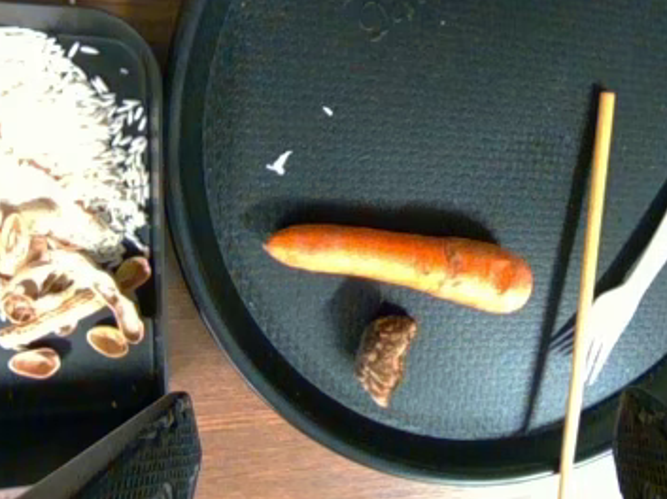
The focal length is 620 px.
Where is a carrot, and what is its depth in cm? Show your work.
Location: (471, 273)
Edge pixels: (282, 230), (532, 287)
Span in pixels = sqrt((532 - 282)^2 + (287 - 230)^2) = 256 px
Physical span: about 12.3 cm
Distance = focal length * physical span / span in pixels = 620 * 12.3 / 256 = 29.8 cm
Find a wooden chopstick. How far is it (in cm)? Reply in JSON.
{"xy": [605, 95], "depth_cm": 31.6}
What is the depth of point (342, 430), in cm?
30.9
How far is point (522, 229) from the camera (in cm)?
32.3
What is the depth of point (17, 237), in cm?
24.3
